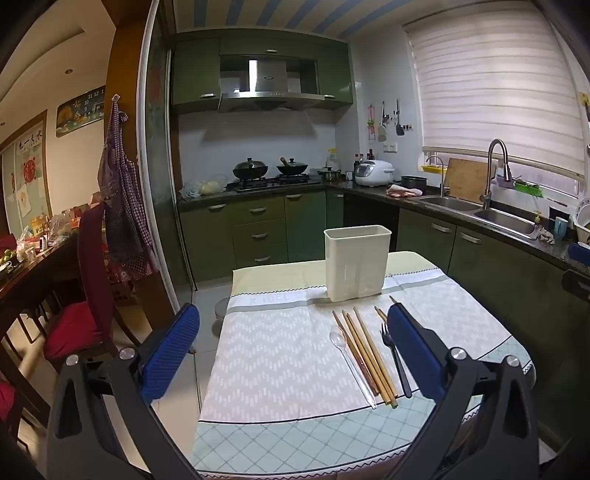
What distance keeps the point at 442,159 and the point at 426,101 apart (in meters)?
0.514

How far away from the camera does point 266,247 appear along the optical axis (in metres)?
1.992

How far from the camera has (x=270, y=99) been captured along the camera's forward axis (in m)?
1.717

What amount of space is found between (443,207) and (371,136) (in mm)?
1335

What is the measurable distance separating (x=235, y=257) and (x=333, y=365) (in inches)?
66.26

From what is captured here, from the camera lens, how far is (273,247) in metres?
2.016

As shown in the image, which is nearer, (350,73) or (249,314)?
(249,314)

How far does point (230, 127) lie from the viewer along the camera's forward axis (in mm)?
2031

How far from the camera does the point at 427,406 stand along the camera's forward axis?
8.86 inches

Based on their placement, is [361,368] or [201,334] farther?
[201,334]

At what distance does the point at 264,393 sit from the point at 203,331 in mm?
1297

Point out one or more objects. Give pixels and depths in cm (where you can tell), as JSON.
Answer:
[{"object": "patterned tablecloth", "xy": [280, 362], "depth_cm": 35.4}, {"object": "white utensil holder", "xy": [357, 261], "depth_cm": 47.4}, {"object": "black fork", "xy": [396, 360]}, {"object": "clear plastic spoon", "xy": [350, 364]}, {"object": "table", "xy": [295, 443]}]

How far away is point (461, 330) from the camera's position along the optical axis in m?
0.351

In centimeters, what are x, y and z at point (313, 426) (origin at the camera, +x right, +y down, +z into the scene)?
(2.8, 24.9, 23.4)

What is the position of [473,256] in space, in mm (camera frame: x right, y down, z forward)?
(817, 62, 789)

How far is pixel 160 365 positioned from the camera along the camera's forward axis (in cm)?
6.7

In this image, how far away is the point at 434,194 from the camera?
141.6 centimetres

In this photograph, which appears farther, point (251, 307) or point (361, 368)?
point (251, 307)
